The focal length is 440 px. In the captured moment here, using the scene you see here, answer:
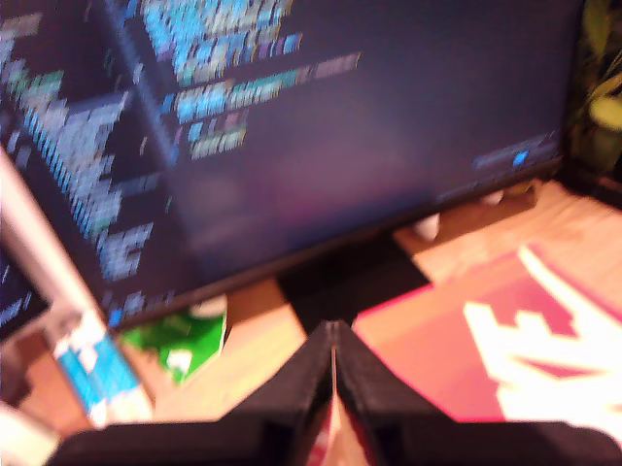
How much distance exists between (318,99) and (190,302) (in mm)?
231

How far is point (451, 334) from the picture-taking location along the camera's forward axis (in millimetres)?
385

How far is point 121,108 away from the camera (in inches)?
12.91

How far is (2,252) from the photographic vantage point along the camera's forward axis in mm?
392

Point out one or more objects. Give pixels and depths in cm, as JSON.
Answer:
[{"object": "green packet", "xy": [185, 340], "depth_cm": 53.2}]

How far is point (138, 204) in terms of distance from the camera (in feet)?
1.209

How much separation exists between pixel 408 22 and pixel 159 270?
31.2 centimetres

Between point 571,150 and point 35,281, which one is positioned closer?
point 35,281

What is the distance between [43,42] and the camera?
290mm

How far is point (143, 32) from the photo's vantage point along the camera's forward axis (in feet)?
1.016

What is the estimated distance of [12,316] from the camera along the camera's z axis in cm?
41.1

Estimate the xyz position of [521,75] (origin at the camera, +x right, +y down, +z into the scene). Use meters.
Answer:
(0.206, -0.173, 0.457)

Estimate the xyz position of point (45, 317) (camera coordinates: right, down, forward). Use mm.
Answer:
(-318, 88, 508)

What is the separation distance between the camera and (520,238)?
0.627m

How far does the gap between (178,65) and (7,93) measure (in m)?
0.114

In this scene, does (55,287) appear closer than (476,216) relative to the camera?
Yes

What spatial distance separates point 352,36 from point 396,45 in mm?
44

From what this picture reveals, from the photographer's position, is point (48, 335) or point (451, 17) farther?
point (48, 335)
